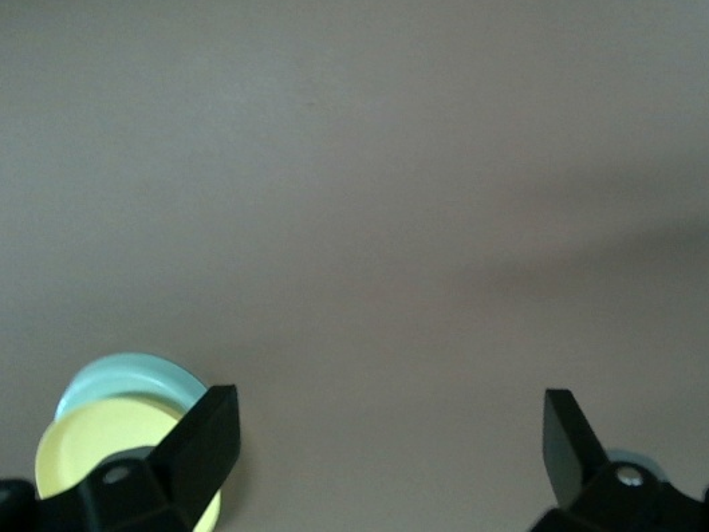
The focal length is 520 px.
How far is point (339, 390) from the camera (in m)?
0.514
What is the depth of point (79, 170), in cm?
49.7
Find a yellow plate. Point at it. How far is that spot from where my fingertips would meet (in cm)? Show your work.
Where the fingertips would meet: pixel (398, 401), depth ≈ 16.4 cm
Yellow plate: pixel (111, 425), depth ≈ 49.2 cm
Forward = object depth − fingertip depth = 49.2 − 16.4 = 32.8 cm
Right of the fingertips ≈ -29.6 cm
Down from the fingertips ≈ 14.4 cm
Distance = √(forward² + right² + down²) = √(32.8² + (-29.6)² + 14.4²) = 46.5 cm
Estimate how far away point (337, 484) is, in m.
0.529
